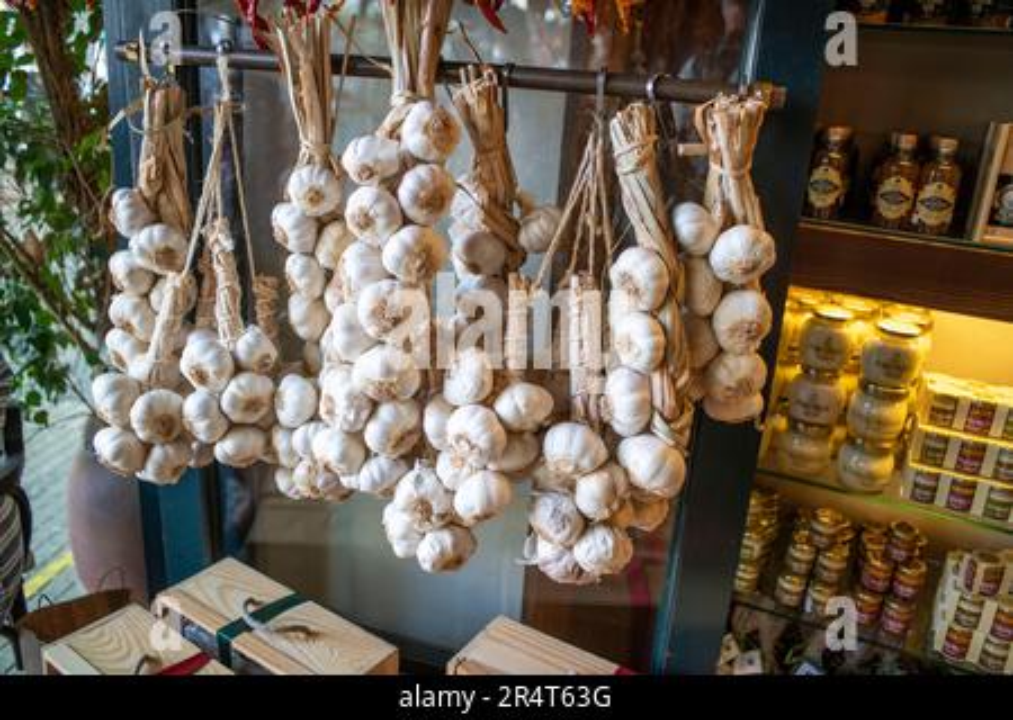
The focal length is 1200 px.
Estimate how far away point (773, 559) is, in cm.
226.7
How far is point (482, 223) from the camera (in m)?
1.536
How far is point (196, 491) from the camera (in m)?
2.169
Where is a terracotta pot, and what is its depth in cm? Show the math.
Pixel: (104, 525)
Endpoints: (88, 421), (133, 599)
Size in pixels = sqrt((133 - 88)^2 + (599 - 421)^2) = 184 px
True size ≈ 37.8 cm
Depth = focal length * true size / size in pixels = 1200 * 37.8 / 184 = 246.5 cm
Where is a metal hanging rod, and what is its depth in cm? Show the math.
Pixel: (505, 75)
Endpoints: (118, 48), (784, 97)
Size in pixels = sqrt((784 - 118)^2 + (97 - 48)^2) = 668 px
True size ≈ 86.7 cm
Depth = focal length * true size / size in pixels = 1200 * 86.7 / 668 = 155.7 cm
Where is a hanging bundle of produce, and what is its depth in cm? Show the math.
Pixel: (728, 266)
Endpoints: (728, 97), (728, 421)
Size in pixels = 421 - 97 = 324 px
True size ≈ 39.9 cm
Depth = focal length * true size / size in pixels = 1200 * 39.9 / 324 = 147.8 cm
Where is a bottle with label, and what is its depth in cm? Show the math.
Pixel: (937, 190)
Endpoints: (928, 232), (948, 138)
Size in pixels = sqrt((948 - 928)^2 + (232 - 138)^2) = 96 px
True size ≈ 15.5 cm
Depth = focal length * true size / size in pixels = 1200 * 15.5 / 96 = 193.8 cm
